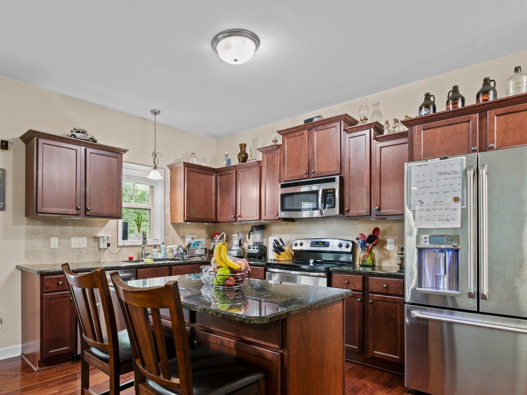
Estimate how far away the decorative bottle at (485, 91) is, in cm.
266.0
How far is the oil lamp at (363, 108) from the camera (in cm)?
350.9
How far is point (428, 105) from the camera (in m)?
2.837
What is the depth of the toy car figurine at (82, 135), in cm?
349.3
